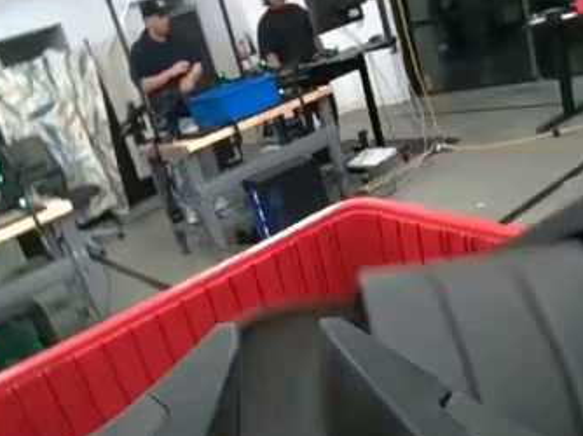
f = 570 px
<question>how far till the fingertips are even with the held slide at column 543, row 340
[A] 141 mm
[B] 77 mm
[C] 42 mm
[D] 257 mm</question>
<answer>C</answer>
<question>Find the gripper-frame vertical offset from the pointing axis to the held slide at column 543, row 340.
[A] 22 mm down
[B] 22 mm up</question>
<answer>A</answer>
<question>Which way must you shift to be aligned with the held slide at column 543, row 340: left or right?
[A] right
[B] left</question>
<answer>A</answer>
